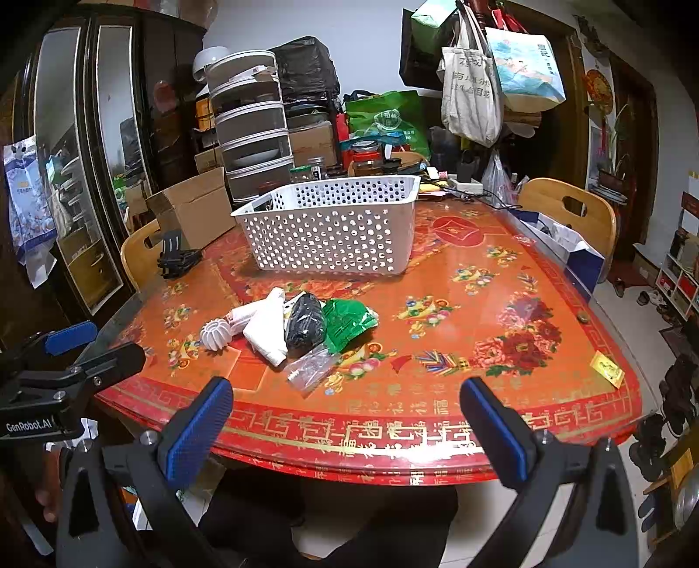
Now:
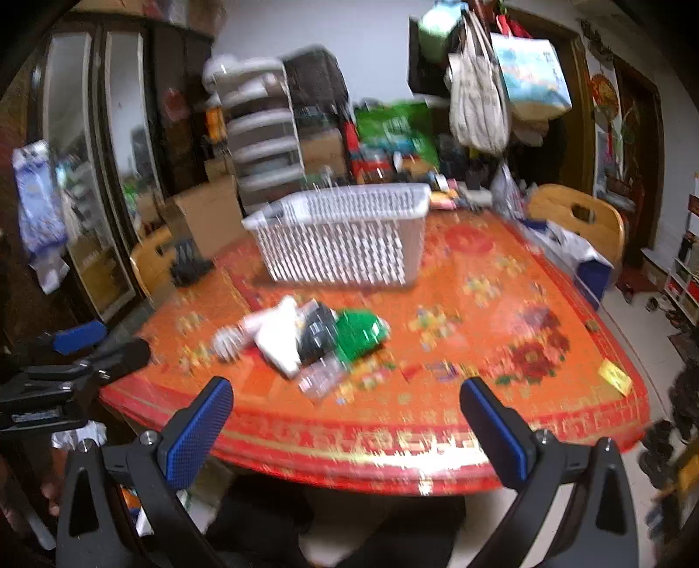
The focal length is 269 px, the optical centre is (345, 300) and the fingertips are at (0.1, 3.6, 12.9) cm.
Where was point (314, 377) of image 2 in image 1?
[303, 368]
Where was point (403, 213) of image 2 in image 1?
[393, 204]
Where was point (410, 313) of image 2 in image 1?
[399, 302]
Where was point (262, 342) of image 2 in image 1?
[250, 333]
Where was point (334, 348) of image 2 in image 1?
[323, 339]
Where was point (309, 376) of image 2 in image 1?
[298, 368]
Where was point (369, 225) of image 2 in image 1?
[359, 215]
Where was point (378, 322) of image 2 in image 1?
[367, 312]
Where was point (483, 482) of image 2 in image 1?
[474, 473]
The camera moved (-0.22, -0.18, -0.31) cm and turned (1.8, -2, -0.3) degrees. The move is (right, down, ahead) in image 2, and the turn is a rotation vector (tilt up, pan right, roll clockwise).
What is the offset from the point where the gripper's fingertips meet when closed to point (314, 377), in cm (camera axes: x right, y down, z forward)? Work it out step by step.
Match in image 1: (303, 368)
Lens distortion: small
Without the rotation = (303, 368) rotated by (-1.8, 2, 0.3) degrees = (312, 377)
Parallax in x = 312 - 314 = -2 px, too small to triangulate
Depth by eye ~ 27.5 cm
Right of the camera ~ -3.2 cm
Down from the camera ~ 8.1 cm
Offset = (right, down, depth) - fingertips = (-3.2, 8.1, 27.5) - (0.1, 3.6, 12.9) = (-3.3, 4.5, 14.6) cm
Is that point where the fingertips would close? no
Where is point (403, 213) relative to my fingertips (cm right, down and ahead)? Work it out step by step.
Match in image 1: (393, 204)
Lens distortion: small
Without the rotation = (393, 204) rotated by (-1.8, 2, 0.3) degrees = (403, 213)
Parallax in x = 403 - 403 = 0 px, too small to triangulate
Depth by eye ~ 33.1 cm
Right of the camera ~ 7.6 cm
Down from the camera ~ -11.3 cm
Offset = (right, down, depth) - fingertips = (7.6, -11.3, 33.1) - (0.1, 3.6, 12.9) = (7.5, -14.9, 20.2) cm
Is that point where the fingertips would close? no
